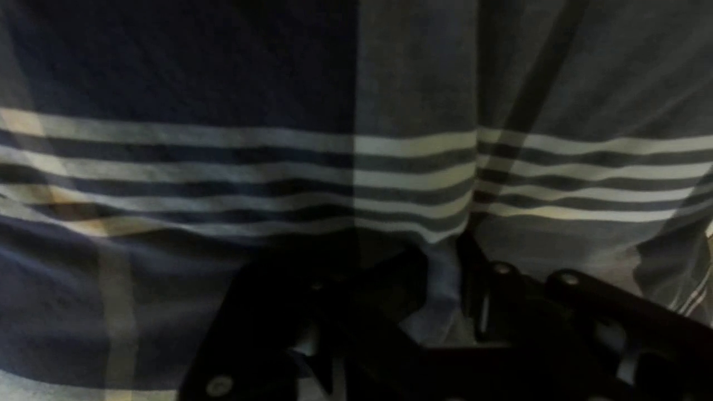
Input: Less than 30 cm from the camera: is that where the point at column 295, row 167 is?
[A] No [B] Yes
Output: B
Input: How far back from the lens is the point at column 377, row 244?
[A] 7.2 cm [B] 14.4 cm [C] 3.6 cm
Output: B
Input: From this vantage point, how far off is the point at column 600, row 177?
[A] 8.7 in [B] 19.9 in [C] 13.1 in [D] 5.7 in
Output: D
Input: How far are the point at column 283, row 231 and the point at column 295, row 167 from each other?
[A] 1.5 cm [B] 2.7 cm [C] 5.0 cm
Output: B
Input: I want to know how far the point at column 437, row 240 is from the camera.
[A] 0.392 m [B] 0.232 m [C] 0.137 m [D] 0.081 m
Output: C
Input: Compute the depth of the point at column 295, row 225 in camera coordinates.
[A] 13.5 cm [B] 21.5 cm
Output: A
